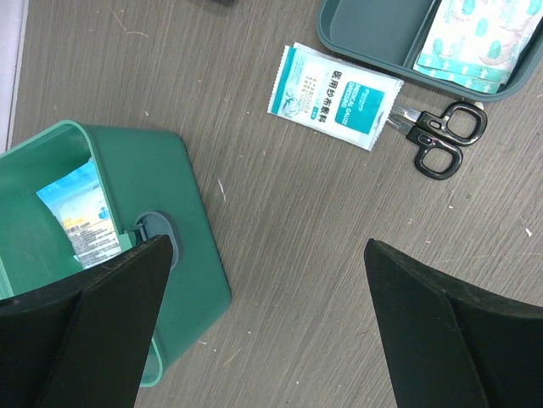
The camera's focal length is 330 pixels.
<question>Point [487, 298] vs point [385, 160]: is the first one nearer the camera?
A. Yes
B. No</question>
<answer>A</answer>
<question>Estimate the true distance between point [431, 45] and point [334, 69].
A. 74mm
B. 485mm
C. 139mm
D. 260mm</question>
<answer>A</answer>
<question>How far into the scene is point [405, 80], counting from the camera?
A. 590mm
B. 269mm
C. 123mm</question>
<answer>B</answer>
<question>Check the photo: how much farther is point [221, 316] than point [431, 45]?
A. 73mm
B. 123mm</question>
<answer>B</answer>
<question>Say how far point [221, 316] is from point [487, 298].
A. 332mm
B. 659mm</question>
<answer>A</answer>
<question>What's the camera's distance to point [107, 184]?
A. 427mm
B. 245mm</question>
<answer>B</answer>
